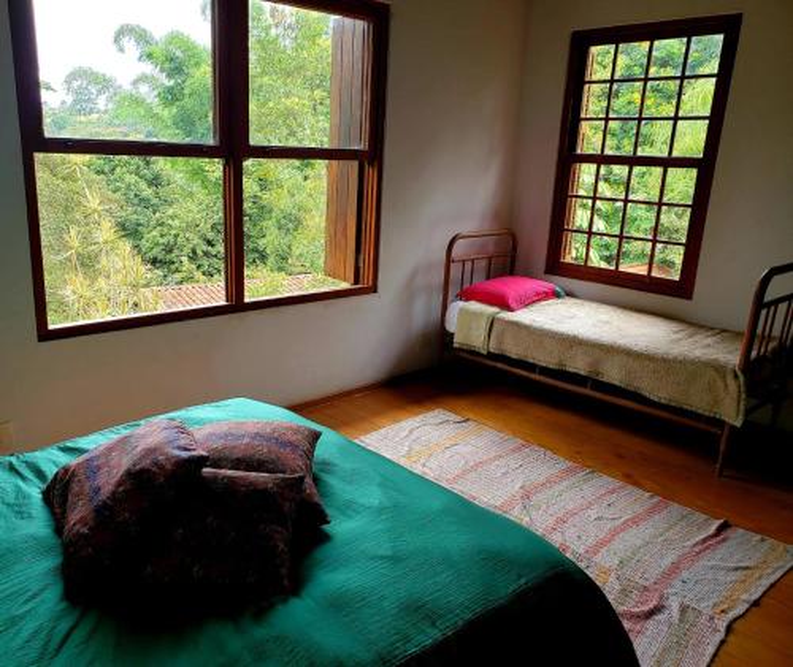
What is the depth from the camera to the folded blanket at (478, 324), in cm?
378.8
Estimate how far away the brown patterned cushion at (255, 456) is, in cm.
158.3
